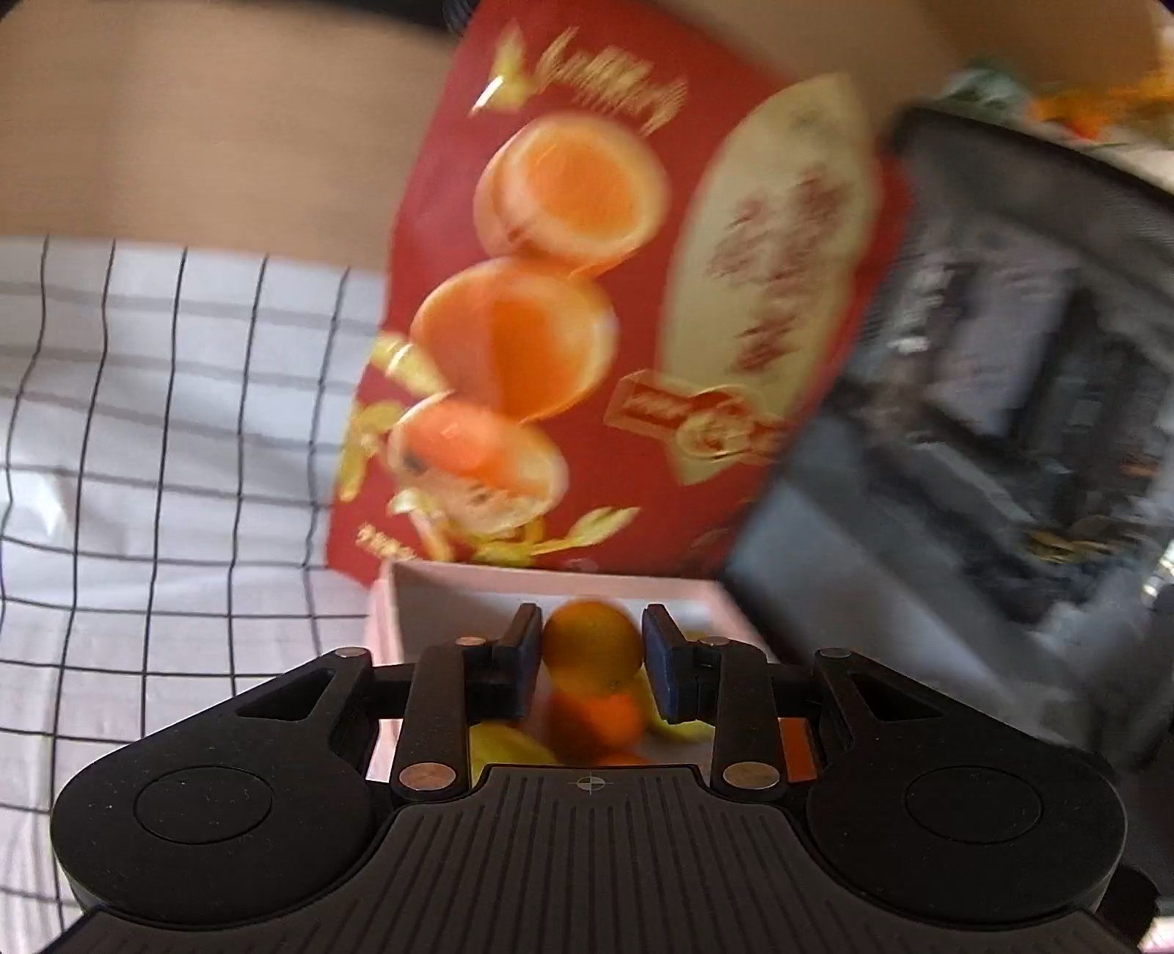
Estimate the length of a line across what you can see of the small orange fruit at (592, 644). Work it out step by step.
Actual size ≈ 2.5 cm
Endpoints: (592, 599), (592, 695)
Size in pixels = 695 - 599 = 96 px
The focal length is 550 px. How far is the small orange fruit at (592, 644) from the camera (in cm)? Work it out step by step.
Distance = focal length · actual size / size in pixels = 550 · 2.5 / 96 = 14.3 cm
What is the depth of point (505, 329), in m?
0.235
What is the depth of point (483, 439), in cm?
25.6
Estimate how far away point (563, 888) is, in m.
0.043
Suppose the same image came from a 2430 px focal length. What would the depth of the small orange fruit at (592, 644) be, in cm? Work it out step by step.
Distance = focal length · actual size / size in pixels = 2430 · 2.5 / 96 = 63.3 cm
